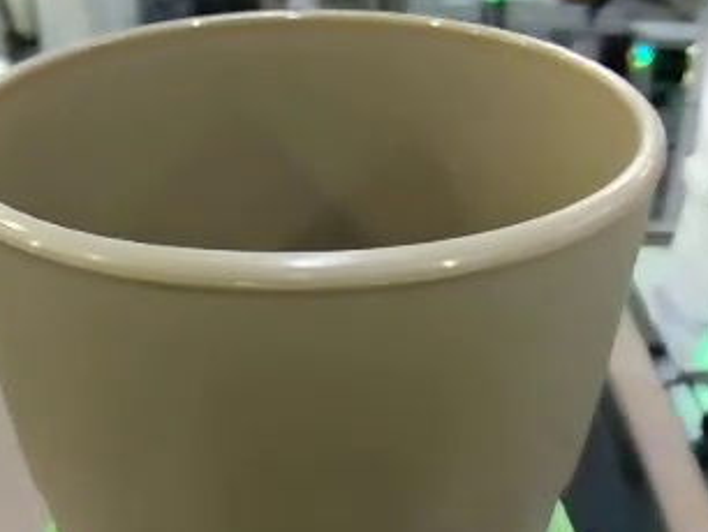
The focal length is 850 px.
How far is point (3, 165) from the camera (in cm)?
9.9
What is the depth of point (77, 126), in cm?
11.1
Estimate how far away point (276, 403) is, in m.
0.064
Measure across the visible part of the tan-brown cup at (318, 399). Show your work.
Real size ≈ 5.8 cm
Opposite edges: (8, 399), (593, 399)
Apparent size = 593 - 8 = 585 px
